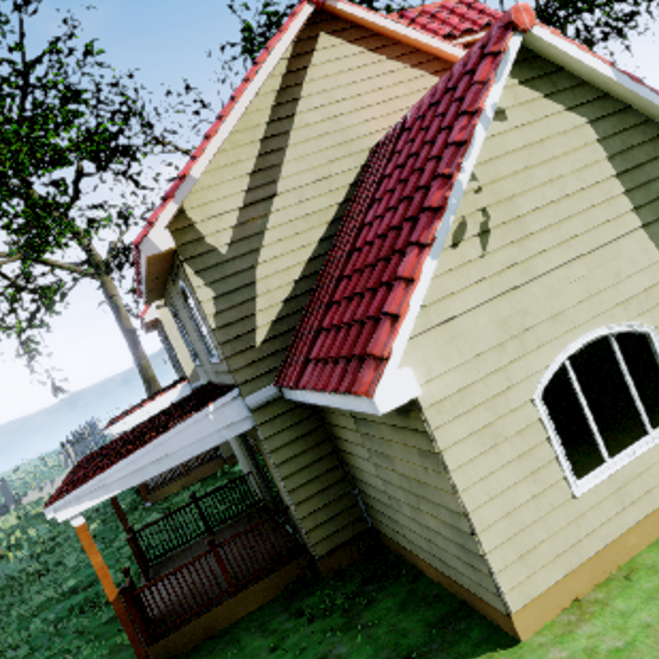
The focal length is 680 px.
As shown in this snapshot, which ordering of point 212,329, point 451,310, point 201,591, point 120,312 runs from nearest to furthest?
point 451,310 < point 212,329 < point 201,591 < point 120,312

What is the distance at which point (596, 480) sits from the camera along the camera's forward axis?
7.81 m

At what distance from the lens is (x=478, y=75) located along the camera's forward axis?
7.65m

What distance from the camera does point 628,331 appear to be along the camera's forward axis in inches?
318

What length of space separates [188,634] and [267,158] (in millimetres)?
8062

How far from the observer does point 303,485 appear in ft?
39.7

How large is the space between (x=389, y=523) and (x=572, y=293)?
5095 millimetres

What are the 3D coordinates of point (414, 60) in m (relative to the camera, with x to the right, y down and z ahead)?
(1.70, -5.28, 12.99)

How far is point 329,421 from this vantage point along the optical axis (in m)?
11.9

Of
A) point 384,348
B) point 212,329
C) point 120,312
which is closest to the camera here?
point 384,348

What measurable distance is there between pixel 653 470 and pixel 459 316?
323 cm

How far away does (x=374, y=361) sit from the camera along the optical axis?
280 inches

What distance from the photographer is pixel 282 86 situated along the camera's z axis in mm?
12348

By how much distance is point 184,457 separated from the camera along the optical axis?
11.7 m

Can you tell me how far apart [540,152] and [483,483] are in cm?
398

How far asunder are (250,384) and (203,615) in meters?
3.87

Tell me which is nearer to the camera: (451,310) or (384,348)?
(384,348)

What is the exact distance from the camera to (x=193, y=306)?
13626 mm

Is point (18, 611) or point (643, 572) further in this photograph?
point (18, 611)

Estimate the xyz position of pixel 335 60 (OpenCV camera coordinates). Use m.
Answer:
(0.17, -5.03, 12.63)

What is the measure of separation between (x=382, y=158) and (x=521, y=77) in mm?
3724

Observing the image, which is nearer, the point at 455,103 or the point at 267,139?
the point at 455,103

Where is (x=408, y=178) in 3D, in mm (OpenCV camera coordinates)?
(1093, -2060, 9056)
